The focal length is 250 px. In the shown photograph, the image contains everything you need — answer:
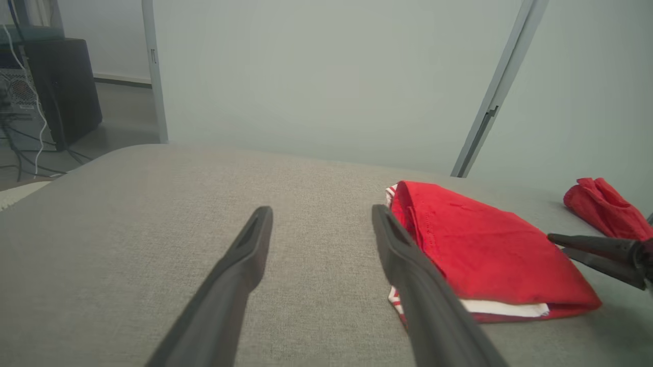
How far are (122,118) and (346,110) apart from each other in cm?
184.3

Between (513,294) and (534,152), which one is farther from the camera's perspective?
(534,152)

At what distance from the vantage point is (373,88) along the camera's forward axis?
2.386 ft

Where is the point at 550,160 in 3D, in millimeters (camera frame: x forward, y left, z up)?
(875, -806, 126)

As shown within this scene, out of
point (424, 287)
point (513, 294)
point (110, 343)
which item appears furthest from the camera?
point (513, 294)

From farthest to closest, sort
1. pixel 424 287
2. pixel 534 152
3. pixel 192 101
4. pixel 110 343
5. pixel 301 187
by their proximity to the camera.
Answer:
pixel 534 152 → pixel 192 101 → pixel 301 187 → pixel 110 343 → pixel 424 287

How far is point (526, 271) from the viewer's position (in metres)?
0.256

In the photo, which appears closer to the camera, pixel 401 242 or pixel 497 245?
pixel 401 242

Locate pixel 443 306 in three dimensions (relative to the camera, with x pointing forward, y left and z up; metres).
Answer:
(0.062, -0.029, -0.028)

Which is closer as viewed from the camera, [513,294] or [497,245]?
[513,294]

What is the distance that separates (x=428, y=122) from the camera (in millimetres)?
786

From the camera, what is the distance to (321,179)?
16.59 inches

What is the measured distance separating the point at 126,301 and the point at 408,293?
9.13 inches

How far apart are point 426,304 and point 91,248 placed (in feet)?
1.007

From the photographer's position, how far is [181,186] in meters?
0.342

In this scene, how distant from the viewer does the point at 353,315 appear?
0.220 meters

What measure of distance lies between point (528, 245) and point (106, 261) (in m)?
0.432

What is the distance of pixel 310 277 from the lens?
0.803ft

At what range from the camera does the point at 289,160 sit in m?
0.480

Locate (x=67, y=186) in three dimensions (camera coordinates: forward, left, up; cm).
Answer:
(31.3, 34.2, 1.2)

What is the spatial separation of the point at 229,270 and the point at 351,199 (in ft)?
1.016

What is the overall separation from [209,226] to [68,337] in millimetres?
142

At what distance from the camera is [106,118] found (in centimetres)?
171.2
